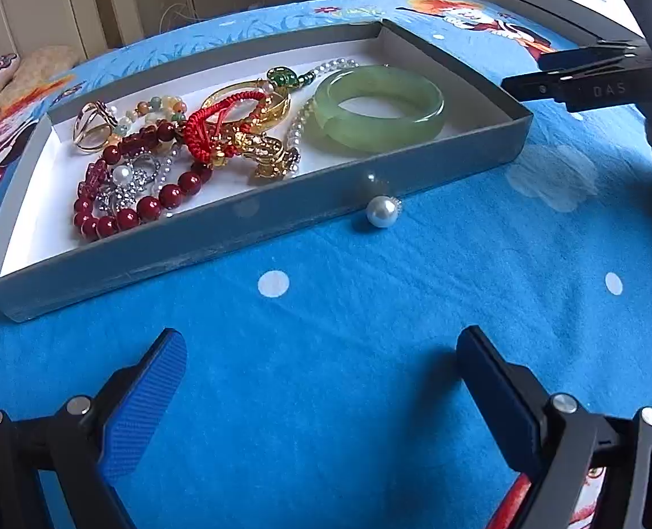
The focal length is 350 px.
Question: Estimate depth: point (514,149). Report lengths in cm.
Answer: 16.8 centimeters.

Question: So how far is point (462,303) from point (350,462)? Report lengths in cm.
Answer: 7.2 centimeters.

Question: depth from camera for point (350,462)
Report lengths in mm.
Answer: 99 millimeters.

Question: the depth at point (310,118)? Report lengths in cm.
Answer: 19.8 centimeters.

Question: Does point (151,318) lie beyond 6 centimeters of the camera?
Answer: Yes.

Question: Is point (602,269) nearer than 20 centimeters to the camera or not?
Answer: Yes.

